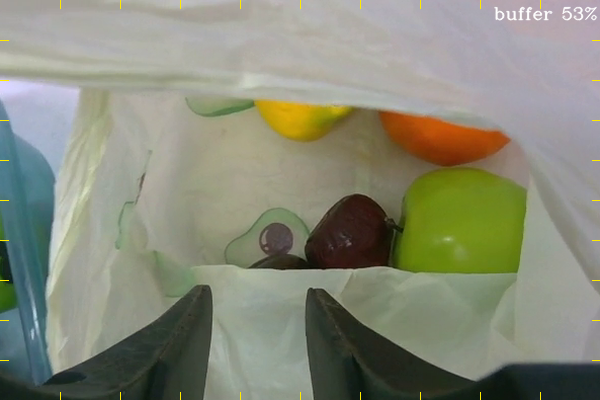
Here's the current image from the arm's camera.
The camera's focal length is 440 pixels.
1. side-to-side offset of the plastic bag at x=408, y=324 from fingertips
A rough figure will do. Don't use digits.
right three inches
